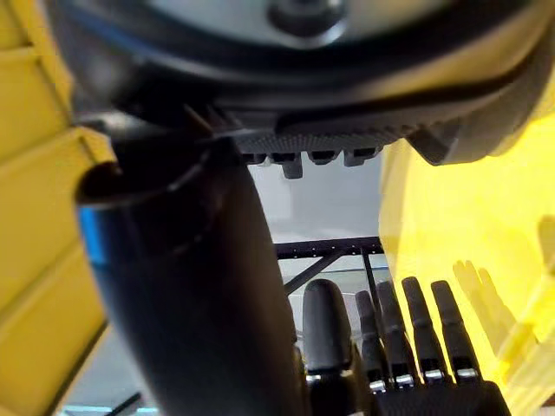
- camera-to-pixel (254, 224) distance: 7.5 cm
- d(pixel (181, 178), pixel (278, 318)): 4.9 cm
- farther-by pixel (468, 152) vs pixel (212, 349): 7.1 cm
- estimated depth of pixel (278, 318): 7.8 cm
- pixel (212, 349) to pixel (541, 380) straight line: 19.8 cm
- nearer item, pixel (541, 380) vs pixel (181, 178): pixel (181, 178)
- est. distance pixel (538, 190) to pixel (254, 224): 14.1 cm
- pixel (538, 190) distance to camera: 12.5 cm
